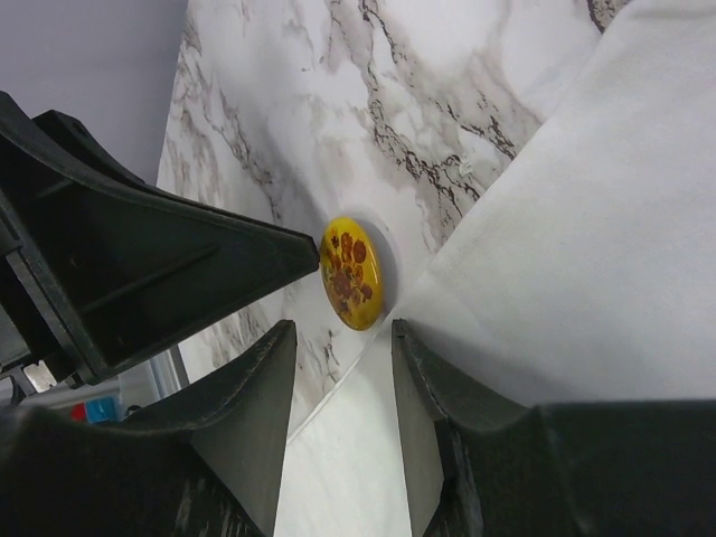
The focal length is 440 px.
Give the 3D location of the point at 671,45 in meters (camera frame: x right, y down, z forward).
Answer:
(0.059, -0.043, 0.083)

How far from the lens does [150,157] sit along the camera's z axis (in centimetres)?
40.5

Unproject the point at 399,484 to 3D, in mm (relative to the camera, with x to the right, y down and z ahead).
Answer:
(15, 80, 163)

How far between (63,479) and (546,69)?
0.385 feet

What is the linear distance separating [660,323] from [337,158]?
0.12m

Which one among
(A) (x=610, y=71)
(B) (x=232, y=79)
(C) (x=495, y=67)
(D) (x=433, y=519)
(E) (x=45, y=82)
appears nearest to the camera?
(D) (x=433, y=519)

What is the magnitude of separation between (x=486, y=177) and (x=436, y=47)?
43mm

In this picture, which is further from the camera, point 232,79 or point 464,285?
point 232,79

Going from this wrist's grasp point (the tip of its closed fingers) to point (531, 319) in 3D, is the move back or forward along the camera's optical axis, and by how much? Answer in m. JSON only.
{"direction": "back", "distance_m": 0.036}

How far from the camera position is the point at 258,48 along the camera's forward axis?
0.22 m

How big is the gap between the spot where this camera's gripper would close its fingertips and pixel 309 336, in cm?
6.0

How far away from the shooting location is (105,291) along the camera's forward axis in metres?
0.15

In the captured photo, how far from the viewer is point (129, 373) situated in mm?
582

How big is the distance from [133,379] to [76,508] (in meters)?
0.59

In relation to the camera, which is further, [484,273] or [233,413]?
[484,273]

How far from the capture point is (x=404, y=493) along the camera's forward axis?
162mm

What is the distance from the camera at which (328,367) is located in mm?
195

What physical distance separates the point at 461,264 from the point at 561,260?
1.05 inches

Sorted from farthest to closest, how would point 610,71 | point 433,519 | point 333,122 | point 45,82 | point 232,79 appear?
point 45,82, point 232,79, point 333,122, point 610,71, point 433,519

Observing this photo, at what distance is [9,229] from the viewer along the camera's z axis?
0.440ft

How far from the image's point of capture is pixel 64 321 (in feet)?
0.46

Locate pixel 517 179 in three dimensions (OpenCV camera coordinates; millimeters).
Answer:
(37, -22, 105)

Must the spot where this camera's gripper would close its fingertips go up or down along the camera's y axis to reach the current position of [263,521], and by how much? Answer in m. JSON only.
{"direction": "down", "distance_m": 0.035}

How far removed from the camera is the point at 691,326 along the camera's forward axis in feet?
0.28

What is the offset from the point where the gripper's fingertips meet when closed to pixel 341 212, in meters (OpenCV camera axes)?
(-0.002, -0.043, 0.026)

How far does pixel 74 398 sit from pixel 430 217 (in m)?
0.70

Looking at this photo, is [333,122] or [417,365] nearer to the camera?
[417,365]
